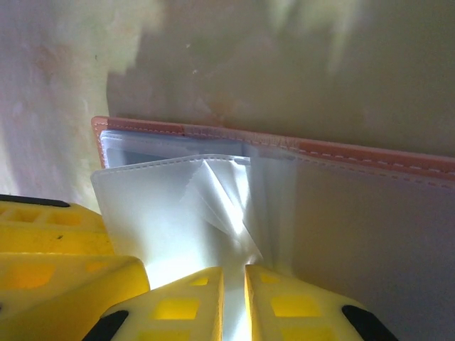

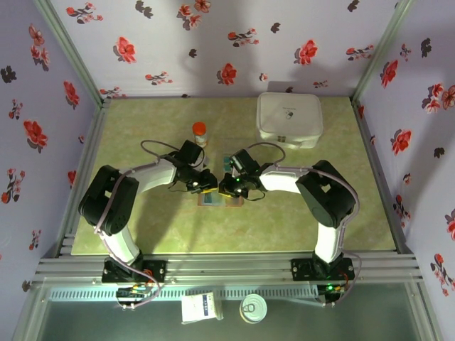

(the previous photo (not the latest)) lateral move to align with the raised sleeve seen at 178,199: Left: 2.0 cm.
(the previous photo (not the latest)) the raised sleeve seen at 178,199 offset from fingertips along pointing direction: 1.4 cm.
